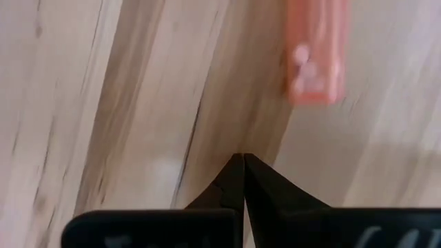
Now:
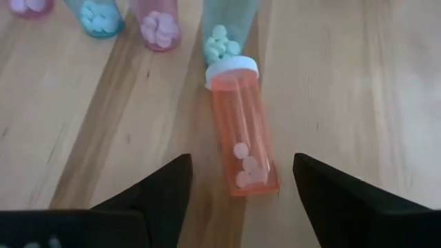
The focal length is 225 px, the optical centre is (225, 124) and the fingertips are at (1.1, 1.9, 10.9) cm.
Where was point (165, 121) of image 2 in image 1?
[219, 4]
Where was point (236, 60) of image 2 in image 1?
out of view
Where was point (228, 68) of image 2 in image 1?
out of view
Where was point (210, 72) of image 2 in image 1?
out of view
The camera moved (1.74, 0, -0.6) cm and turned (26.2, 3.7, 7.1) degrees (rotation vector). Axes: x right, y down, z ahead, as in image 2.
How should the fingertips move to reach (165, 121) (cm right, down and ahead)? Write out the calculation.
In image 1: (219, 4)
Lens distortion: small
Without the rotation = (219, 4) rotated by (-26.2, -3.7, -7.1) degrees = (199, 118)
Disparity in x = 199 - 165 = 34 px
Pixels from centre = 199 - 225 = -26 px
Depth = (focal length * move right - pixels from centre * move ahead) / disparity = (225 * 1.74 - (-26) * (-0.6)) / 34 = (391.5 - 15.6) / 34 = 375.9 / 34 = 11.1 cm
Right of the camera = (x - centre x) * depth / focal length = (165 - 225) * 11.1 / 225 = -3.0 cm
Down from the camera = (y - centre y) * depth / focal length = (121 - 124) * 11.1 / 225 = -0.1 cm
Offset = (right, down, depth) - fingertips = (-3.0, -0.1, 11.1) - (1.1, 1.9, 10.9) = (-4.1, -2.0, 0.2) cm
Between the fingers? maybe
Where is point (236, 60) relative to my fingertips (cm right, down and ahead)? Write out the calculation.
In image 1: out of view, so can't triangulate
Depth by eye ≈ 10.9 cm
Right of the camera = (x - centre x) * depth / focal length = (236 - 225) * 10.9 / 225 = 0.5 cm
Down from the camera = (y - centre y) * depth / focal length = (60 - 124) * 10.9 / 225 = -3.1 cm
Offset = (right, down, depth) - fingertips = (0.5, -3.1, 10.9) - (1.1, 1.9, 10.9) = (-0.6, -5.0, 0.0) cm
Between the fingers? no
